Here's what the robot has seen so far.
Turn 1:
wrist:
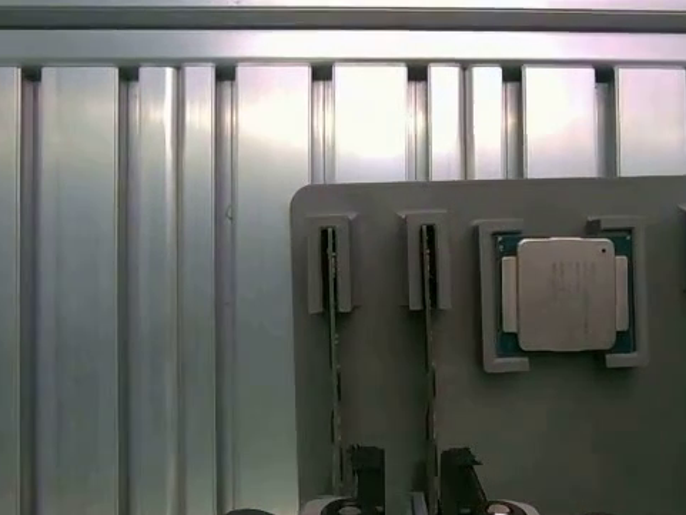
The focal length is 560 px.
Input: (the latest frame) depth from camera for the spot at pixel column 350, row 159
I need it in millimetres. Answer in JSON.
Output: {"answer_mm": 234}
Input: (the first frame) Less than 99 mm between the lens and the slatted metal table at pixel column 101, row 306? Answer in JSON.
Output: {"answer": false}
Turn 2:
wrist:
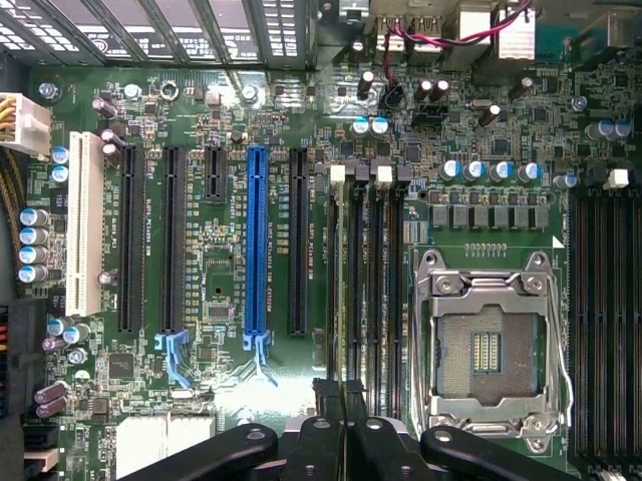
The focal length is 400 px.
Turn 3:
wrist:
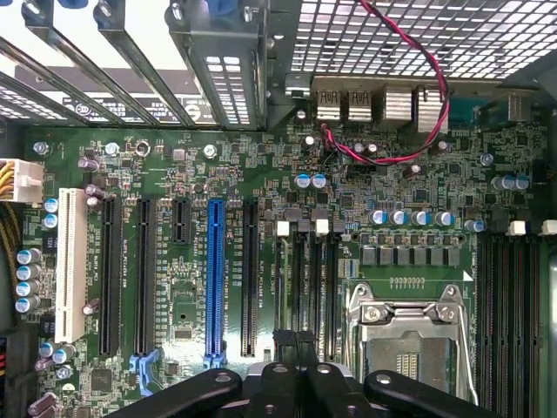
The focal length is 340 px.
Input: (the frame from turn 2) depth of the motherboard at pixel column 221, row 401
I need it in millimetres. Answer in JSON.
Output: {"answer_mm": 197}
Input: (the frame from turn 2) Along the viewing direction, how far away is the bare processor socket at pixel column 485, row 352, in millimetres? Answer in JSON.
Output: {"answer_mm": 199}
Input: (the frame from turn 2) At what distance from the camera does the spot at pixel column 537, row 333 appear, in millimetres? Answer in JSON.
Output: {"answer_mm": 200}
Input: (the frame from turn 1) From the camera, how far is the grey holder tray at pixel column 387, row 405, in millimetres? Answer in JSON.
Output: {"answer_mm": 221}
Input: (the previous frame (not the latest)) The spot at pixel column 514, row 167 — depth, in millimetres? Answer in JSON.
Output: {"answer_mm": 204}
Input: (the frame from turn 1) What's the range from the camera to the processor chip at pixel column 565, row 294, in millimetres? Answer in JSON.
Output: {"answer_mm": 206}
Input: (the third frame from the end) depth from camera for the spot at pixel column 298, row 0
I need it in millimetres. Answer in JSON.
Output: {"answer_mm": 237}
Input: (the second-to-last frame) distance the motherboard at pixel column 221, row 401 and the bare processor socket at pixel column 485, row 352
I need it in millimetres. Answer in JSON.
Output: {"answer_mm": 135}
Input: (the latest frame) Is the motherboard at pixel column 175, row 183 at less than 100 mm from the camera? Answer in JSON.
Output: {"answer": false}
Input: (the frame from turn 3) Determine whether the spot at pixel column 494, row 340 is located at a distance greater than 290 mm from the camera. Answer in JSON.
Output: {"answer": false}
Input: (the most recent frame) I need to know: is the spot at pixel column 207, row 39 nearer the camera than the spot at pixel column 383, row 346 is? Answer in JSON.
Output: {"answer": true}
